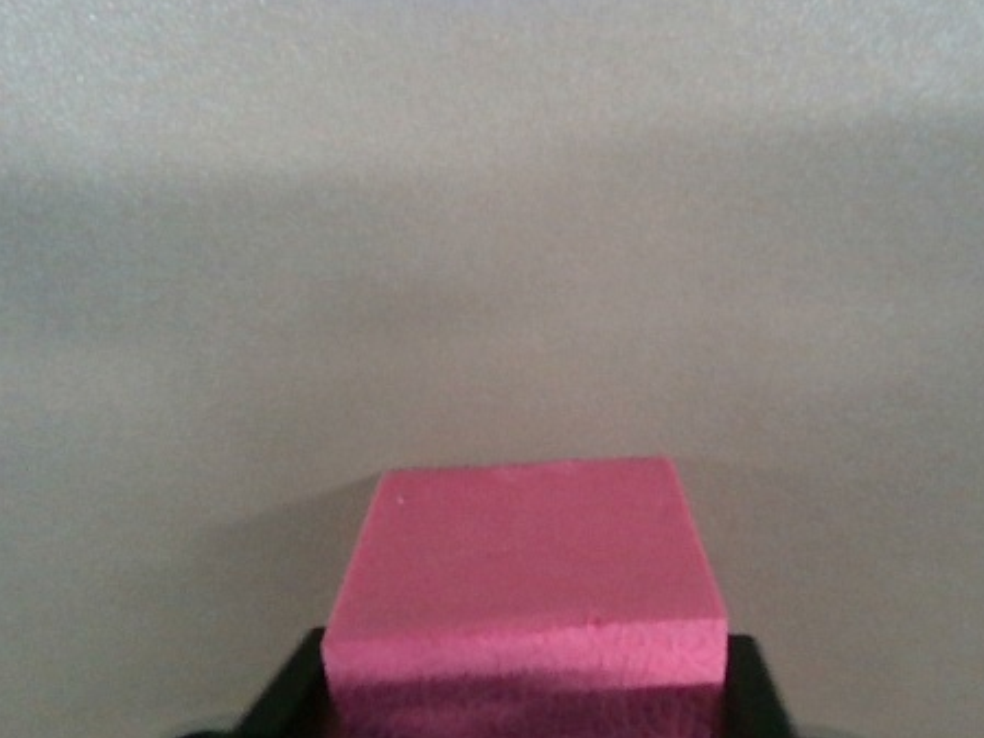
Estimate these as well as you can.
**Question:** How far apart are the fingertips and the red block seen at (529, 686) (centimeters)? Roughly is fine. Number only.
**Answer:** 4

